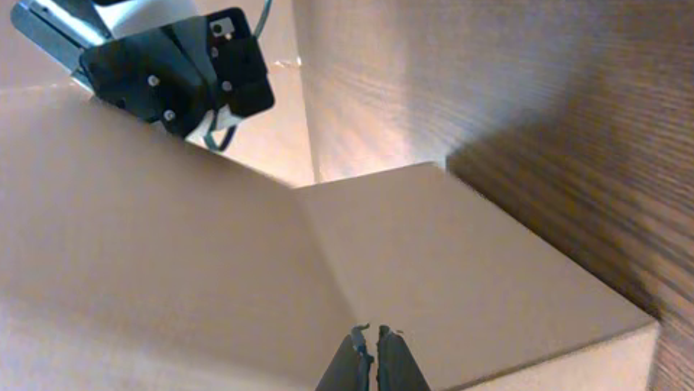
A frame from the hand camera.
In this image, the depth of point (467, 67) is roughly 11 inches.
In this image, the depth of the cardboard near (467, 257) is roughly 8 inches.
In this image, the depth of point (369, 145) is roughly 21 inches.
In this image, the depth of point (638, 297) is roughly 7 inches.
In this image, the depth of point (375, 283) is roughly 7 inches.
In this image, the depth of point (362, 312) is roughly 7 inches.
